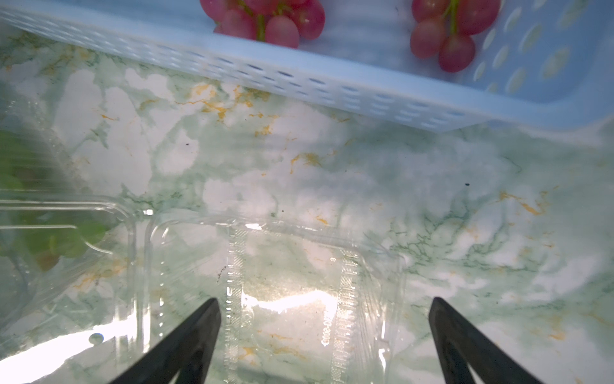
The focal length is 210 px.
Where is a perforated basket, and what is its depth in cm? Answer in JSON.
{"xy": [538, 77], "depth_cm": 7.4}
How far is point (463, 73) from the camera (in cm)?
13.0
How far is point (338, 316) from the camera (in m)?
0.159
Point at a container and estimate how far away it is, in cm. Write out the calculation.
Location: (308, 290)
Edge pixels: (147, 290), (395, 318)
Apparent size = √((395 - 147)² + (318 - 290)²) = 250 px
True size ≈ 20.2 cm
Depth = focal length · true size / apparent size = 210 · 20.2 / 250 = 17.0 cm
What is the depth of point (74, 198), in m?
0.183
